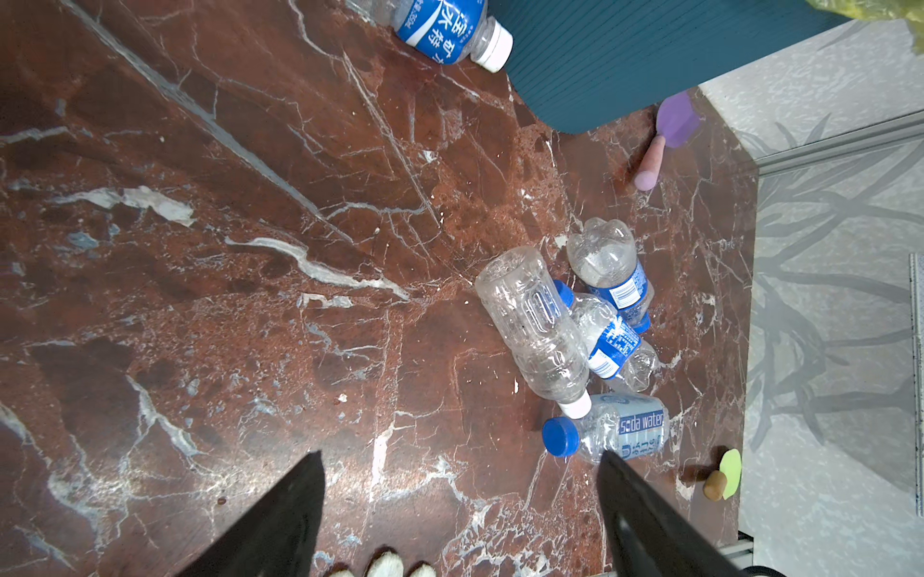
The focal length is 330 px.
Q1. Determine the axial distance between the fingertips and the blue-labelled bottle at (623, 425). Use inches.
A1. 6.5 inches

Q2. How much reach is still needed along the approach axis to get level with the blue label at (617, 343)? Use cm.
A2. 21.4 centimetres

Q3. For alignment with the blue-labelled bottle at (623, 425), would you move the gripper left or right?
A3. right

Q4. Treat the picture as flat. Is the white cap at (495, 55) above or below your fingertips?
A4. above

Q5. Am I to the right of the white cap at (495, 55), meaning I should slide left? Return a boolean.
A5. false

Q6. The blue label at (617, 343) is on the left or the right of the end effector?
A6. right

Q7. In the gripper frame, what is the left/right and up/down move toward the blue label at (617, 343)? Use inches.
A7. right: 6.6 inches, then down: 4.4 inches

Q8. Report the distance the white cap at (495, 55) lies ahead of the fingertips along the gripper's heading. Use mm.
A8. 262 millimetres

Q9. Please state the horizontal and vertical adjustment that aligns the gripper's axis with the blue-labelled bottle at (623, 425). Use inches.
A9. right: 6.5 inches, then down: 6.7 inches

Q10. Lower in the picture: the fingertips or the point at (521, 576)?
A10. the point at (521, 576)

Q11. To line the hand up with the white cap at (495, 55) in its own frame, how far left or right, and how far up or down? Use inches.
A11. right: 1.3 inches, then up: 5.1 inches

